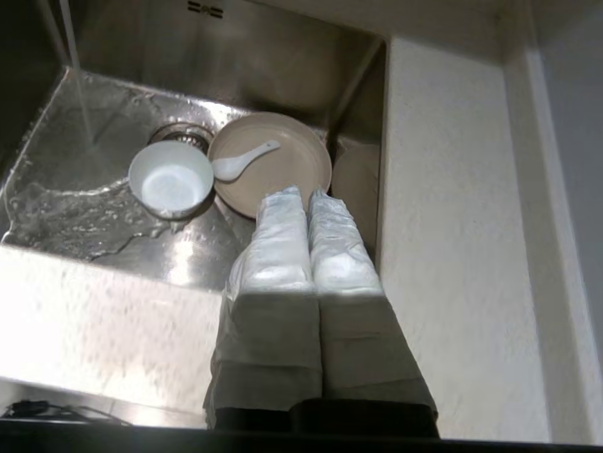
A straight line from the white spoon at (242, 161) to the cream plate at (293, 165) would be 8.6 cm long.
Seen from the camera, of the spot at (456, 143) and the white spoon at (242, 161) the further one is the white spoon at (242, 161).
Measured in 3D, the distance from the spot at (100, 54) to the small white bowl at (171, 178) is 24.5 cm.
Seen from the camera, the small white bowl at (171, 178) lies at a depth of 61.5 cm.
The camera is separated from the spot at (54, 124) by 62.0 cm.
